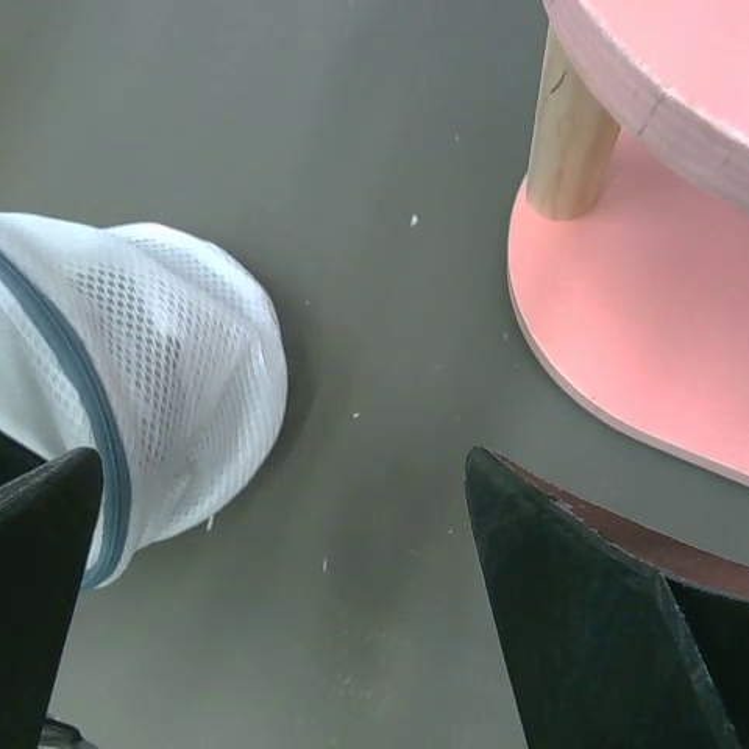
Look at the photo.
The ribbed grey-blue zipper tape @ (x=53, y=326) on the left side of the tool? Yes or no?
Yes
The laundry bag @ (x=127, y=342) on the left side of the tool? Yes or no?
Yes
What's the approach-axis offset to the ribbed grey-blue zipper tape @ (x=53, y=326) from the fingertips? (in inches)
2.5 inches
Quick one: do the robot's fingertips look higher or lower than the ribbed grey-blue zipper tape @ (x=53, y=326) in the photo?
Lower
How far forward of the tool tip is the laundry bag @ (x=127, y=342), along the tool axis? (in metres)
0.076 metres
